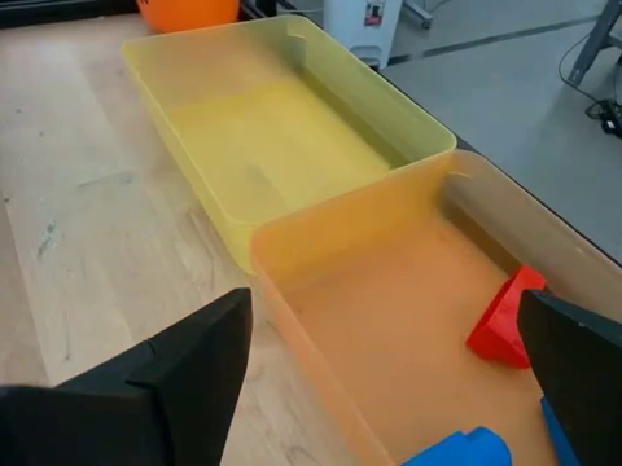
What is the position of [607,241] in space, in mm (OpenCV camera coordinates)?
(1075, 31, 1416)

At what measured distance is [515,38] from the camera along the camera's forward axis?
2500 millimetres

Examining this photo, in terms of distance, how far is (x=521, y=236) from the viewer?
28.6 cm

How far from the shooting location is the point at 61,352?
0.260 m

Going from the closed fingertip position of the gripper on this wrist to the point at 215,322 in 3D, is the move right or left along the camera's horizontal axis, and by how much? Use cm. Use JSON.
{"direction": "left", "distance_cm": 4.0}

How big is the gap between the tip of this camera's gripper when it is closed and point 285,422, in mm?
171

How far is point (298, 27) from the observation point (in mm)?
435

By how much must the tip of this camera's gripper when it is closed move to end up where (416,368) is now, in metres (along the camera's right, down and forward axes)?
(0.049, 0.070, 0.161)

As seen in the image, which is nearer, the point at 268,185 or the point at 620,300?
the point at 620,300

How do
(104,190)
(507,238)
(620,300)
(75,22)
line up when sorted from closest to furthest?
(620,300) < (507,238) < (104,190) < (75,22)

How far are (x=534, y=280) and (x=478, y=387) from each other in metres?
0.079

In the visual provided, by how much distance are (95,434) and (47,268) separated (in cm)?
28.8

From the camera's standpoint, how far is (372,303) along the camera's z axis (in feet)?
0.969

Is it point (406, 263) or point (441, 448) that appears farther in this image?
point (406, 263)

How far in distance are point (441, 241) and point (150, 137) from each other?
0.273 m

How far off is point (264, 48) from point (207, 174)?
164mm

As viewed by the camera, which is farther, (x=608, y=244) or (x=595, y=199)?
(x=595, y=199)

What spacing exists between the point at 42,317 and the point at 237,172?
17.6 cm

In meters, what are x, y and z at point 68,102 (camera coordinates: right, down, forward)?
(-0.231, -0.125, 0.421)

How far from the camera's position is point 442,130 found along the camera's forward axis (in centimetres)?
31.2

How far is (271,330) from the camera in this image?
0.274m

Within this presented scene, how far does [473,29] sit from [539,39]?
42.2 cm

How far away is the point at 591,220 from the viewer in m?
1.481

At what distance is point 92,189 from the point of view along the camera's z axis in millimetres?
347

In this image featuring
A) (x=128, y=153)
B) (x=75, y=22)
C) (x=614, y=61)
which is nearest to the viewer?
(x=128, y=153)

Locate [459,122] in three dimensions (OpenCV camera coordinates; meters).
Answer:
(0.684, -0.508, 1.866)

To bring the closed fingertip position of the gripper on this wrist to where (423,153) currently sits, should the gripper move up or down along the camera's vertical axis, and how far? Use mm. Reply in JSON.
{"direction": "up", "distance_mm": 85}
